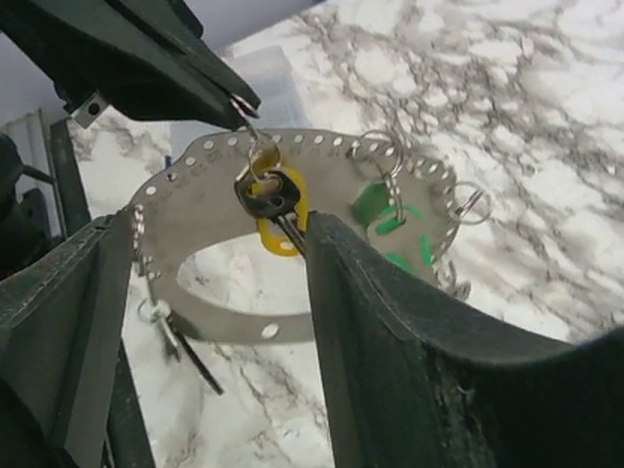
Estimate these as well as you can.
tcp to the perforated plate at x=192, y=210 along the approach axis, how far Answer: approx. 0.052 m
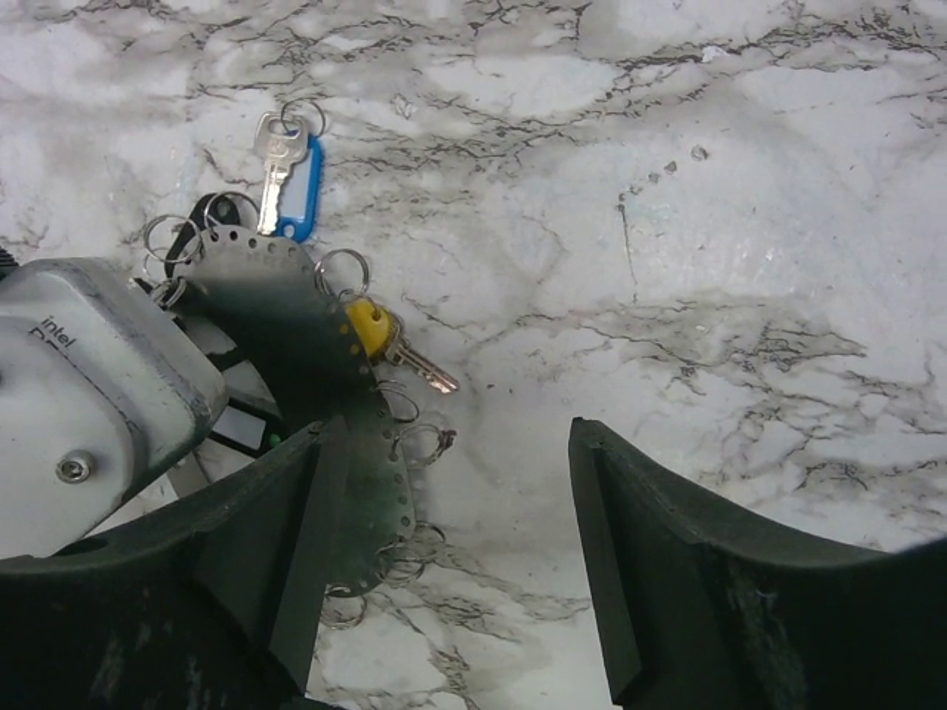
tcp to the yellow key at x=376, y=326 along the approach axis, how far Answer: approx. 0.088 m
